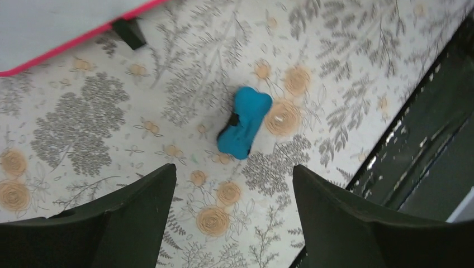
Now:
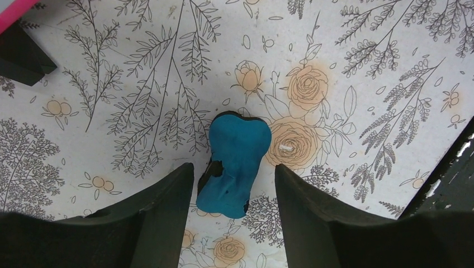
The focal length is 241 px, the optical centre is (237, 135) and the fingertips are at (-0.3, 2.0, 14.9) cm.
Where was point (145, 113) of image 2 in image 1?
[193, 81]
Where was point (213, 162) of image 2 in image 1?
[234, 114]
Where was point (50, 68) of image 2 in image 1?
[141, 44]
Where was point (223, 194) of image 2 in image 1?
[236, 139]
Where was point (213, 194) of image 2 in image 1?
[230, 138]
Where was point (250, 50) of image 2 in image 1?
[265, 53]
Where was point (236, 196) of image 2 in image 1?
[244, 142]
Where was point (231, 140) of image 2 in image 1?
[247, 103]
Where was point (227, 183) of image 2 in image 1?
[240, 132]
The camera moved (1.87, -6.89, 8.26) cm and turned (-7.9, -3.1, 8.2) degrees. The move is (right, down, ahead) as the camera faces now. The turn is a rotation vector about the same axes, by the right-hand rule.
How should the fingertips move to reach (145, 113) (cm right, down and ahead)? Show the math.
Same point in image 1: (193, 81)
Lens distortion: small
Corrected for the turn = (193, 81) rotated by (7.9, 3.1, -8.2) degrees = (195, 52)
Disparity in y = 52 − 113 = -61 px
Pixels from centre = 52 − 135 = -83 px
Depth = (focal length × move down − pixels from centre × move ahead) / disparity = (241 × (-6.89) − (-83) × 8.26) / (-61) = (-1660.49 − (-685.58)) / (-61) = -974.91 / (-61) = 16.0 cm
Right of the camera = (x − centre x) × depth / focal length = (145 − 237) × 16.0 / 241 = -6.1 cm
Down from the camera = (y − centre y) × depth / focal length = (113 − 135) × 16.0 / 241 = -1.5 cm
Offset = (right, down, depth) − fingertips = (-6.1, -1.5, 16.0) − (-0.3, 2.0, 14.9) = (-5.8, -3.5, 1.1) cm
Between the fingers? no
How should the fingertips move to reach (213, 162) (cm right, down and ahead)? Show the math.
Same point in image 1: (234, 114)
Lens distortion: small
Corrected for the turn = (234, 114) rotated by (7.9, 3.1, -8.2) degrees = (242, 80)
Disparity in y = 80 − 162 = -82 px
Pixels from centre = 80 − 135 = -55 px
Depth = (focal length × move down − pixels from centre × move ahead) / disparity = (241 × (-6.89) − (-55) × 8.26) / (-82) = (-1660.49 − (-454.3)) / (-82) = -1206.19 / (-82) = 14.7 cm
Right of the camera = (x − centre x) × depth / focal length = (213 − 237) × 14.7 / 241 = -1.5 cm
Down from the camera = (y − centre y) × depth / focal length = (162 − 135) × 14.7 / 241 = 1.6 cm
Offset = (right, down, depth) − fingertips = (-1.5, 1.6, 14.7) − (-0.3, 2.0, 14.9) = (-1.2, -0.4, -0.2) cm
Between the fingers? yes
